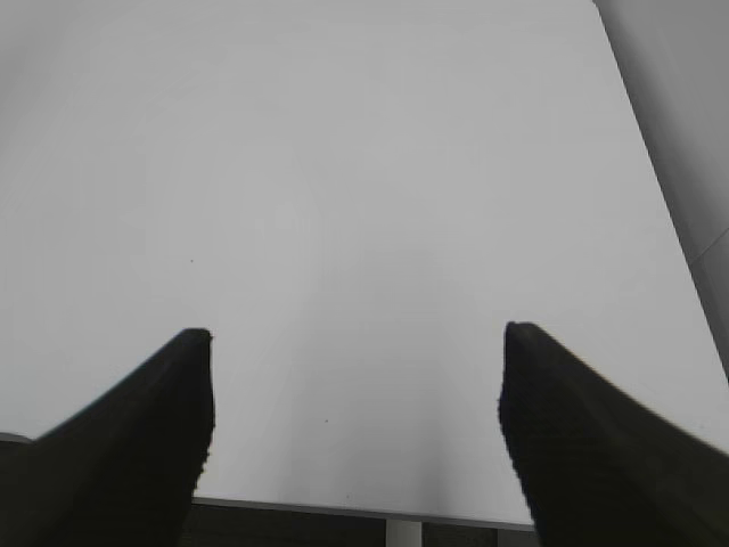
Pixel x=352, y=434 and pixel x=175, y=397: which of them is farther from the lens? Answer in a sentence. Of pixel x=352, y=434 and pixel x=175, y=397, the one sitting further away is pixel x=352, y=434.
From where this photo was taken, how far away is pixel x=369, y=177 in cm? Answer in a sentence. The depth of pixel x=369, y=177 is 45.3 centimetres.
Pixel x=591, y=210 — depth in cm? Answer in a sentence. Measured from the camera, pixel x=591, y=210 is 45.3 centimetres away.
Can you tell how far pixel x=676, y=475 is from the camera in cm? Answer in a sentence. In this image, the depth of pixel x=676, y=475 is roughly 6.8 centimetres.
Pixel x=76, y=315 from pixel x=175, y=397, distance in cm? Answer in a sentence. The 3D distance between pixel x=76, y=315 and pixel x=175, y=397 comes to 30.2 centimetres.
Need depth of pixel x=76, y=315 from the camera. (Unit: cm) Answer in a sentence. The camera is separated from pixel x=76, y=315 by 35.7 centimetres.
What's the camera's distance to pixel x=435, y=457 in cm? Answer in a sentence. The camera sees pixel x=435, y=457 at a depth of 32.7 centimetres.
